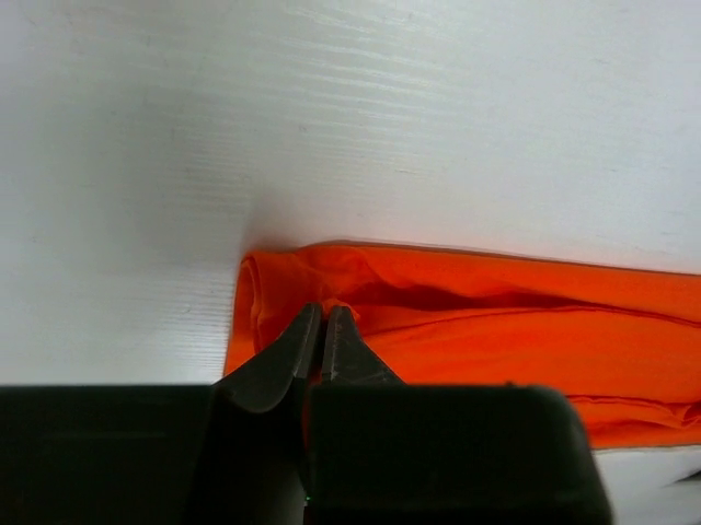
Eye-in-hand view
Query: Depth ordering question: the orange cloth near [438, 328] in front of point [112, 119] relative to the camera? Yes or no?
Result: No.
Query: What is the depth value of point [444, 268] (centimetres)?
Result: 18.8 cm.
Query: Now find how far point [25, 79] is from the orange cloth near [438, 328]. Answer in centimetres.
Result: 18.1 cm.
Query: Which is further off, point [644, 423] or point [608, 278]?
Result: Point [644, 423].
Query: Tell me if point [665, 315] is nearer to the camera than 60 cm. Yes or no?
Result: Yes.
Query: Of point [25, 79] and point [560, 441], which is a longer way from the camera?
Result: Point [25, 79].
